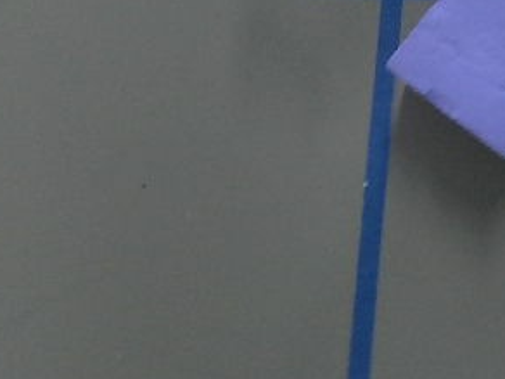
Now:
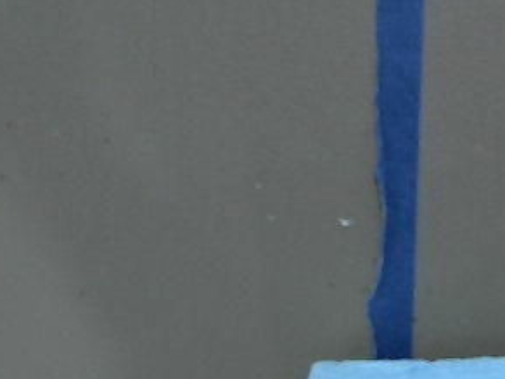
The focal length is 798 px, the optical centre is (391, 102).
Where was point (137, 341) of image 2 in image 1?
out of view
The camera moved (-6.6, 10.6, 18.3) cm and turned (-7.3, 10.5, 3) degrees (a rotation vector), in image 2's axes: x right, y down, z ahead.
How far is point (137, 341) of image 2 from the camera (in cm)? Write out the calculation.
Match in image 1: out of view, so can't triangulate
Depth by eye ≈ 17.0 cm
